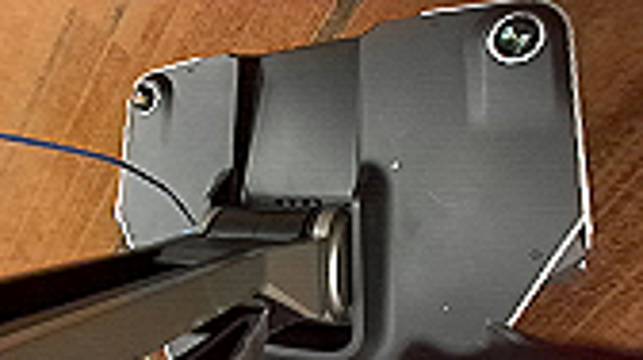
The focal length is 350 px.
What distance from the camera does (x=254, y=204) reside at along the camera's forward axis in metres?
0.513

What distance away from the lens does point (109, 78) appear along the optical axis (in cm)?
100.2

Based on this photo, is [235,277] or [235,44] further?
[235,44]

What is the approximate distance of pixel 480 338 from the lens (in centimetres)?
35.3

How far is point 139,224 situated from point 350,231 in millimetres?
368

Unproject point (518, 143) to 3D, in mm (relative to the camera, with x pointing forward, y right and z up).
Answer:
(365, 209, 38)

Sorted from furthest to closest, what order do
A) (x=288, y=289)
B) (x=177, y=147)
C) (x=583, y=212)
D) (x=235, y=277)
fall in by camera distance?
(x=177, y=147), (x=583, y=212), (x=288, y=289), (x=235, y=277)

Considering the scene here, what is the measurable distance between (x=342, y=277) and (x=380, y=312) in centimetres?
7.3

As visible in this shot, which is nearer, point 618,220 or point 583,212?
point 583,212

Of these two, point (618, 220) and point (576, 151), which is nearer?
point (576, 151)

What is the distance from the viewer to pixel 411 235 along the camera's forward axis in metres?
0.389

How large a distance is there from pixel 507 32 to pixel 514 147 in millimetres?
124

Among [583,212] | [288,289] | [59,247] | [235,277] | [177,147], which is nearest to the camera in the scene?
[235,277]

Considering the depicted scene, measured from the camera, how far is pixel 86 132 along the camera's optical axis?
103.9 cm

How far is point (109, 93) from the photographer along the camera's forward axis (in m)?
1.002

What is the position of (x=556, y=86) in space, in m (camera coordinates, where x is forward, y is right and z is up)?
(0.356, 0.244, 0.097)

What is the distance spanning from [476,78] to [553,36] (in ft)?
0.271

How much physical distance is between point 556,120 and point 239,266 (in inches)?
13.43

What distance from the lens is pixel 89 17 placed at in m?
1.029

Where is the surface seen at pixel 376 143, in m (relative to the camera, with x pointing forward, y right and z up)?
(0.416, 0.068, 0.044)

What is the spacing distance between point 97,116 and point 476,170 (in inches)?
41.78

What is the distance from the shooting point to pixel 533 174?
14.03 inches

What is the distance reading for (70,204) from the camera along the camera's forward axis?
1.052m
